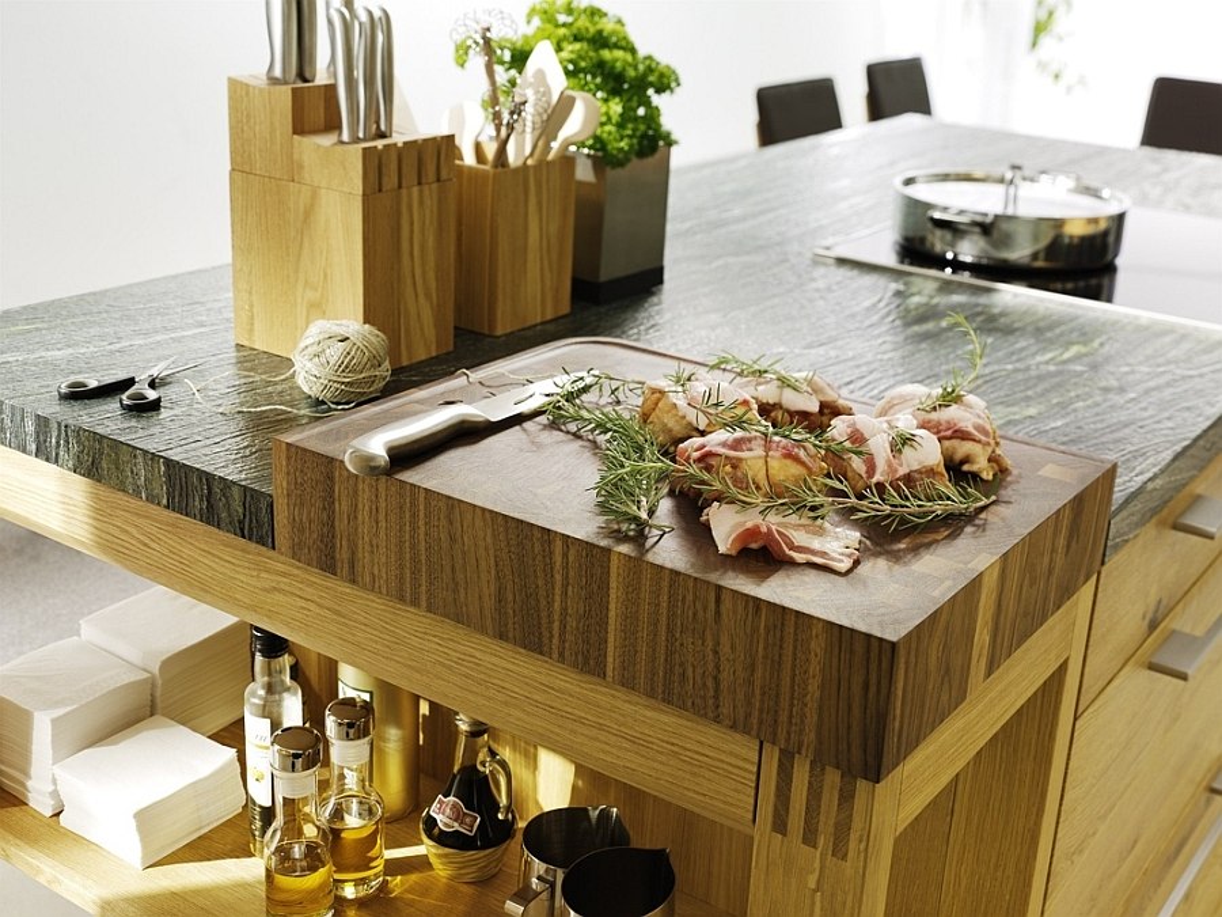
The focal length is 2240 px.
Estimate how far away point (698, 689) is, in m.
1.834
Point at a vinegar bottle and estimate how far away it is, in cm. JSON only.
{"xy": [264, 723], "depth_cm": 235.0}
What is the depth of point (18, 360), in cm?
232.6
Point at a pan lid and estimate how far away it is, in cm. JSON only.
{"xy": [1012, 193], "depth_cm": 289.9}
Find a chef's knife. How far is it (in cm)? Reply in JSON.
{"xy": [444, 425], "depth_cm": 199.5}
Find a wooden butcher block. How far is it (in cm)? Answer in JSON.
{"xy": [680, 590], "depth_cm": 180.6}
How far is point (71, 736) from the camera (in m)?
2.380
